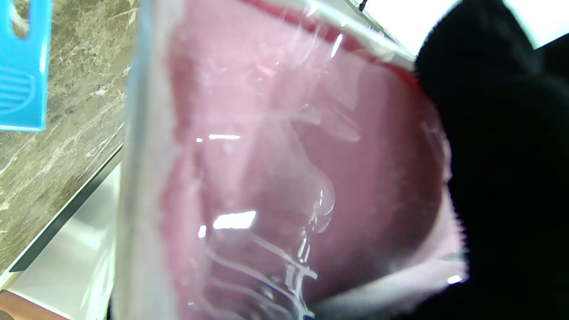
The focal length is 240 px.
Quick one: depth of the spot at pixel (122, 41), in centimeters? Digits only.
26.2
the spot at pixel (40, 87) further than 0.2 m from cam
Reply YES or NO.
NO.
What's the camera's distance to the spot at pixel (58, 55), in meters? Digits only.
0.197
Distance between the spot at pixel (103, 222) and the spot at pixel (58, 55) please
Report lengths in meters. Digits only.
0.414
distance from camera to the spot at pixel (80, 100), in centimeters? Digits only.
26.4
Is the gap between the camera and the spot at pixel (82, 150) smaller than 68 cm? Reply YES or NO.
YES.
